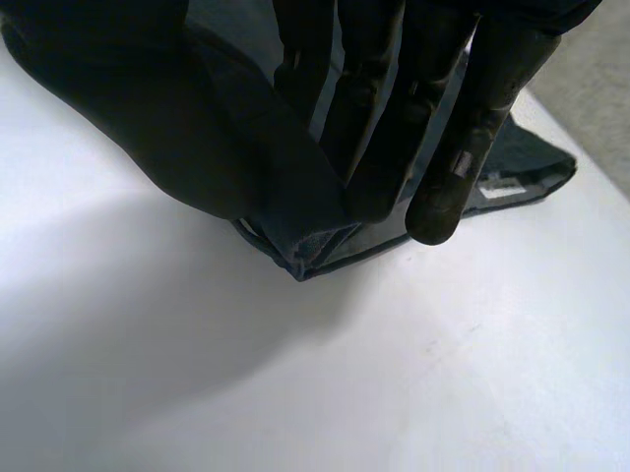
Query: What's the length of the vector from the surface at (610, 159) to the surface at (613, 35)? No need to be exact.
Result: 17 cm
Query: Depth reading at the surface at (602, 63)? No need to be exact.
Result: 55 cm
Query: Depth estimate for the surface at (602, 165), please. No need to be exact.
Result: 58 cm
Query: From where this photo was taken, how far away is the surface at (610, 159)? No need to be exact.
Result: 57 cm
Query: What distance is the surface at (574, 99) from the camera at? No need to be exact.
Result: 59 cm
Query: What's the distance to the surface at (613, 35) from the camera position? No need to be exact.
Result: 54 cm
